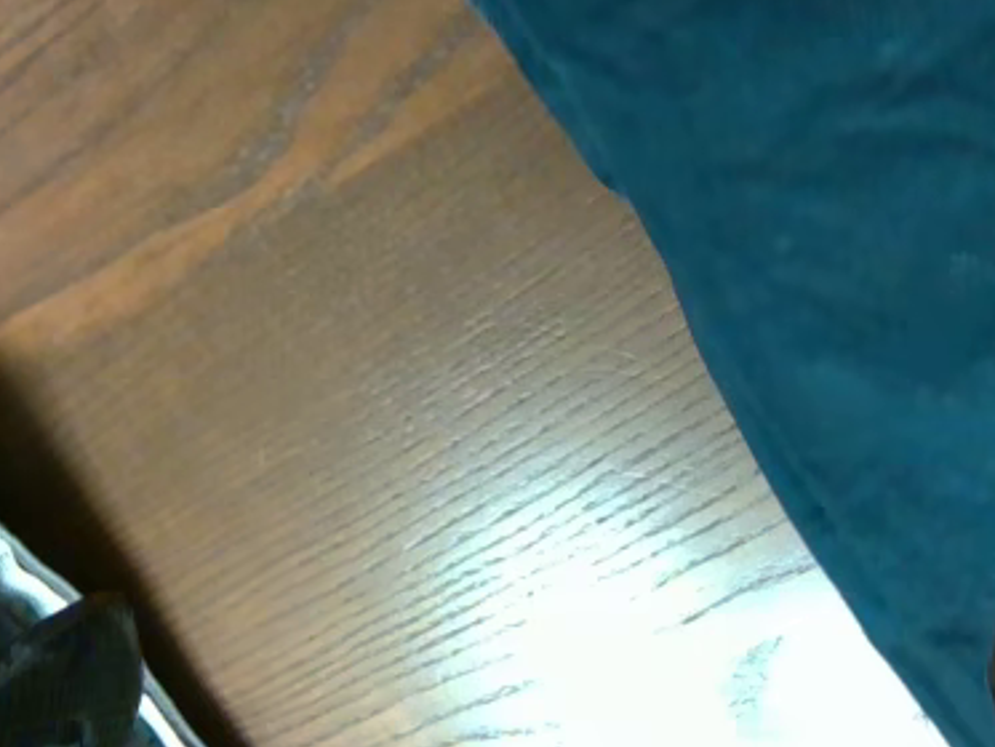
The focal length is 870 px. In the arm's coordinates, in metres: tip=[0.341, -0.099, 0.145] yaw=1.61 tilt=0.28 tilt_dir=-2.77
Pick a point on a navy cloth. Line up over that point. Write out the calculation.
Navy cloth: pixel (988, 108)
Spot straight below the gripper: (611, 377)
Offset right in the image: about 0.095 m
Offset up in the image: about 0.074 m
Image right, in the arm's axes = (cos(yaw), sin(yaw)) = (cos(1.61), sin(1.61)) = (-0.039, 0.999)
Image up, in the arm's axes = (-sin(yaw), cos(yaw)) = (-0.999, -0.039)
Move = offset right * image right + offset up * image up = 0.095 * (-0.039, 0.999) + 0.074 * (-0.999, -0.039) = (-0.078, 0.092) m
New position = tip + move = (0.341, -0.099) + (-0.078, 0.092) = (0.263, -0.007) m
Distance to move = sqrt((-0.078)^2 + 0.092^2) = 0.121 m
Lined up to begin with (within 0.02 m)? 0.121 >= 0.02, so no
